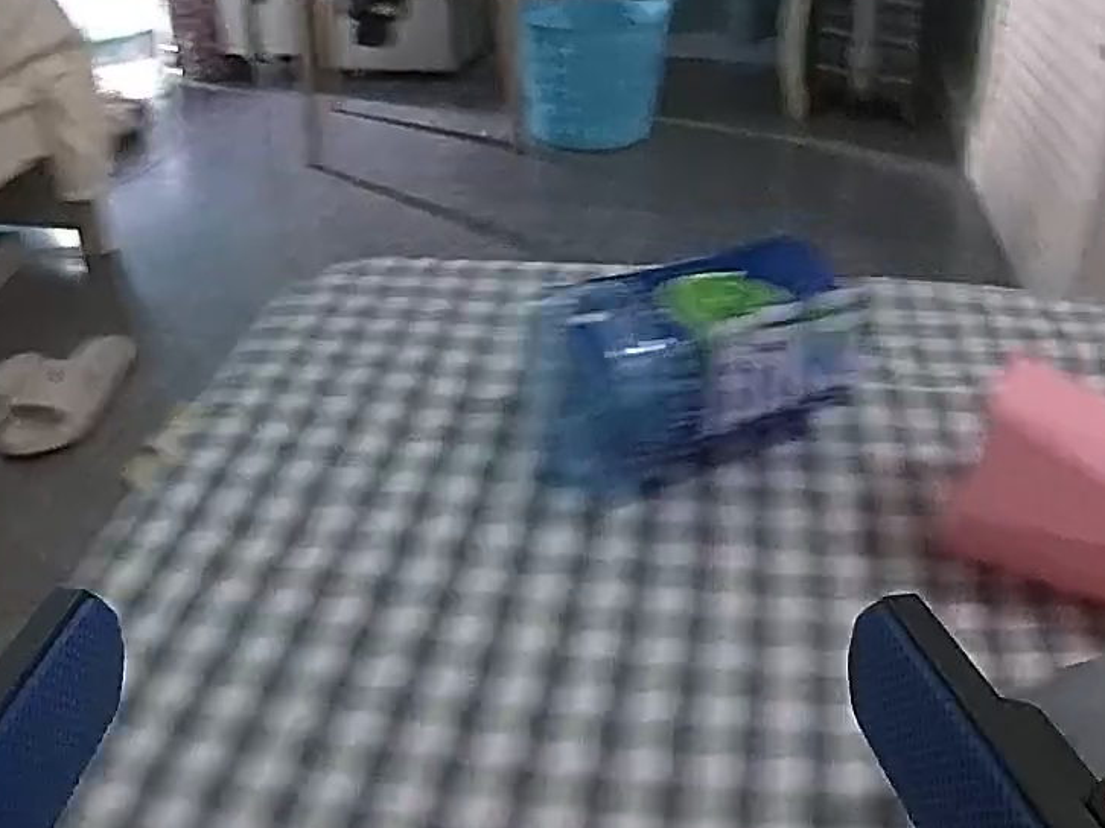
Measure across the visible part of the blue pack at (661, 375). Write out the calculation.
Physical size ≈ 11.5 cm
Opposite edges: (530, 405), (851, 334)
Size in the image = √((851 - 530)² + (405 - 334)²) = 329 px
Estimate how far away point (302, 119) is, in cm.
232.3
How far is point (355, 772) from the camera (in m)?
0.23
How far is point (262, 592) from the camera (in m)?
0.28
